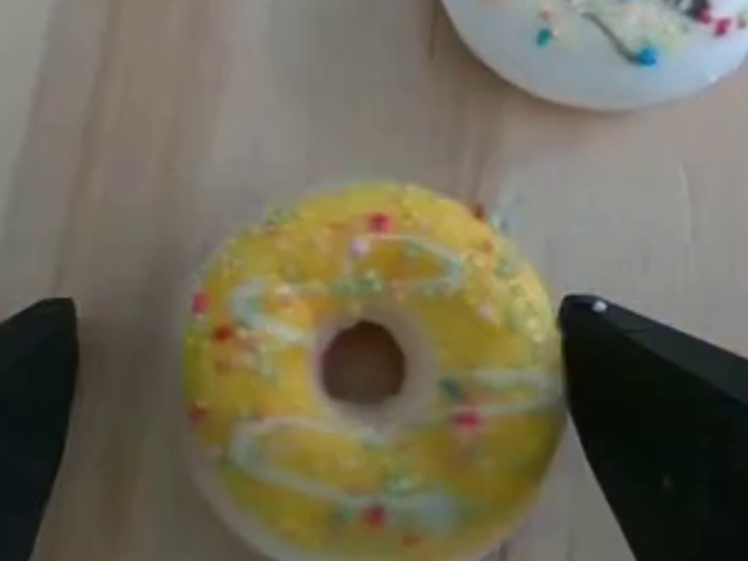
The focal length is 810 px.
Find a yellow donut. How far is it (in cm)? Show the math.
Location: (372, 493)
Opposite edges: (185, 397), (558, 374)
Span in the image = sqrt((558 - 185)**2 + (397 - 374)**2) = 374 px
Physical span ~ 4.4 cm
Distance from the camera = focal length * physical span / span in the image = 810 * 4.4 / 374 = 9.5 cm
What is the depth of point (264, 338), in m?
0.094
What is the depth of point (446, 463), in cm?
9.1
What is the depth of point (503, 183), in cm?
11.9
